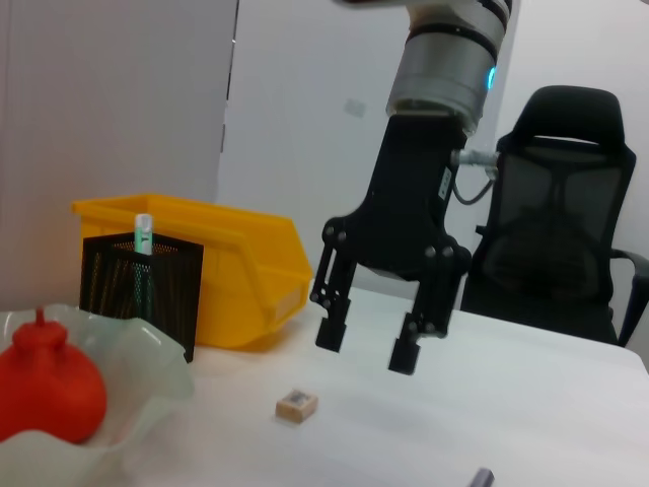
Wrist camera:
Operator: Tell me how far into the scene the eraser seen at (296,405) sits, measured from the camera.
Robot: around 473 millimeters
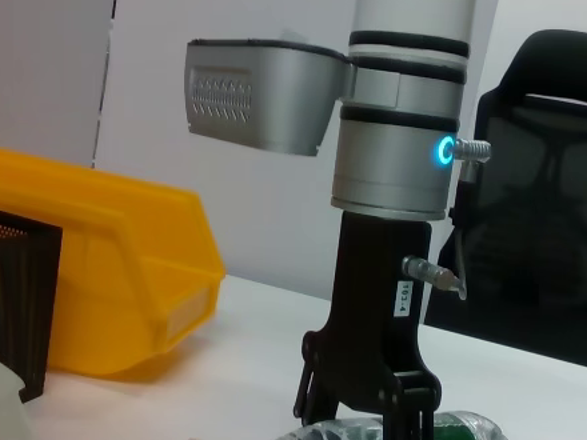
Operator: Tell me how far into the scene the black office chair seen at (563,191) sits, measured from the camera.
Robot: around 2244 millimeters
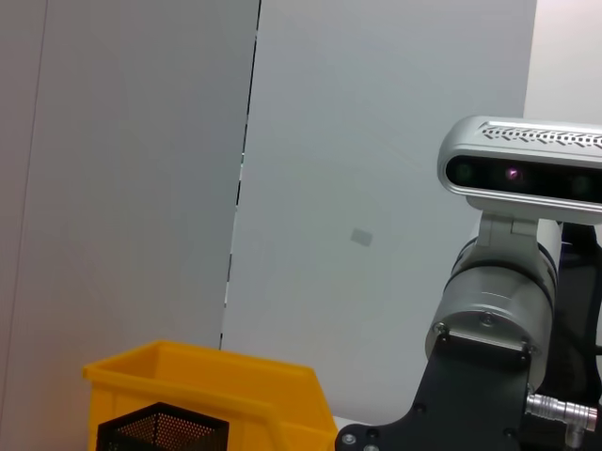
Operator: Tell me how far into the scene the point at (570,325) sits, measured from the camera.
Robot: around 2098 millimeters
